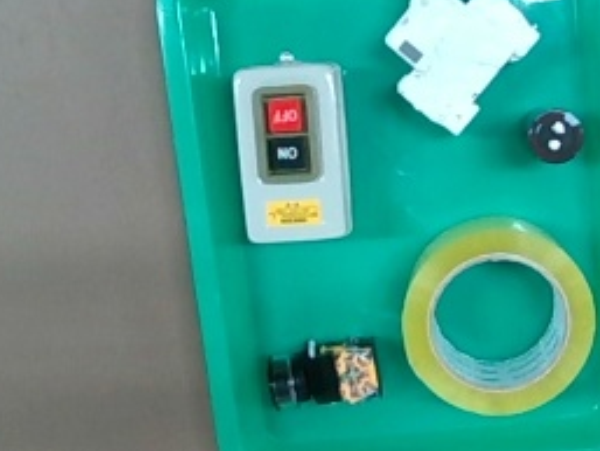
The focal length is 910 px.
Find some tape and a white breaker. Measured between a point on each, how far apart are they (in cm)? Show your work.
Tape: pixel (517, 384), depth ≈ 53.5 cm
White breaker: pixel (454, 43), depth ≈ 50.5 cm
Offset across the image ≈ 19.8 cm
Depth offset = 53.5 − 50.5 = 3.0 cm
Straight-line distance = √(offset across the image² + depth offset²) = √(19.8² + 3.0²) = 20.0 cm
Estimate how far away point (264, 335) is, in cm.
57.0
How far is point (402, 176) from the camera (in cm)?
55.1
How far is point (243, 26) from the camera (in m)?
0.53
